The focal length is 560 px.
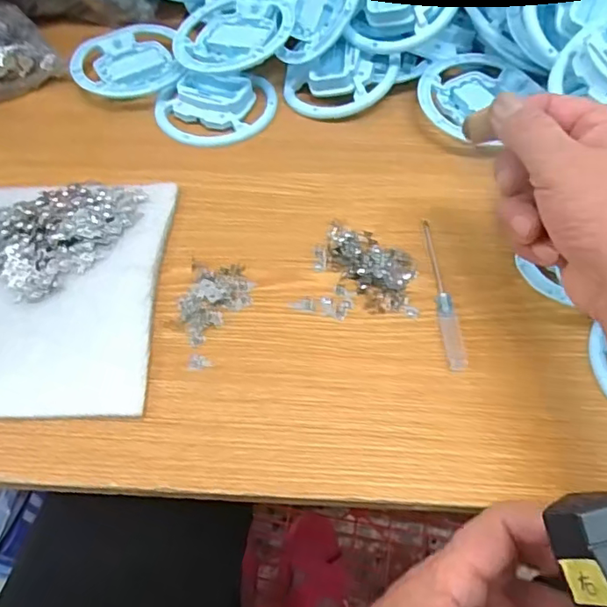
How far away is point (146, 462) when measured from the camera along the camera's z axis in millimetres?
312

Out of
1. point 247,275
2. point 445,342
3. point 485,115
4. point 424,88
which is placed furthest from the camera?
point 424,88

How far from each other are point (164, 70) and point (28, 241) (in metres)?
0.212

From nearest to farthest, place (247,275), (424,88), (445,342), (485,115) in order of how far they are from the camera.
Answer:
(485,115) → (445,342) → (247,275) → (424,88)

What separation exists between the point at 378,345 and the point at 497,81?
0.270m

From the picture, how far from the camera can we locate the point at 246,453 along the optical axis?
31.2 centimetres

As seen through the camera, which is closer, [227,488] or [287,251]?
[227,488]

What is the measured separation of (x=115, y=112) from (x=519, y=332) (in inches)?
15.02

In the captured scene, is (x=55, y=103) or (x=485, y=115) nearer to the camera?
(x=485, y=115)

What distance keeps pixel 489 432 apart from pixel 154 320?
0.217 meters

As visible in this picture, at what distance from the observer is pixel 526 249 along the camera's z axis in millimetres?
292

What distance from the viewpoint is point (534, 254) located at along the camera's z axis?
29.1 cm

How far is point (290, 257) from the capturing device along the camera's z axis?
39.0 centimetres

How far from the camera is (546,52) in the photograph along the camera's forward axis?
0.414 m

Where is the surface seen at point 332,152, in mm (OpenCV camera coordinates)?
(24, -123, 452)

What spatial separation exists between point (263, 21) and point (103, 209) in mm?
228

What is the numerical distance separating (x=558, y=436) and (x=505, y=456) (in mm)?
31

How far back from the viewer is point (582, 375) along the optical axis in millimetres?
323

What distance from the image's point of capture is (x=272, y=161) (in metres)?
0.447

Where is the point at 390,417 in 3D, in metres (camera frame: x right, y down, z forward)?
(0.051, 0.066, 0.322)

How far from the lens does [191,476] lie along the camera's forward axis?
308 mm

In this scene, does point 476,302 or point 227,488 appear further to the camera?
point 476,302

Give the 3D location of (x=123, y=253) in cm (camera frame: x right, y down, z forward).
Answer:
(-12.7, -3.6, 39.2)
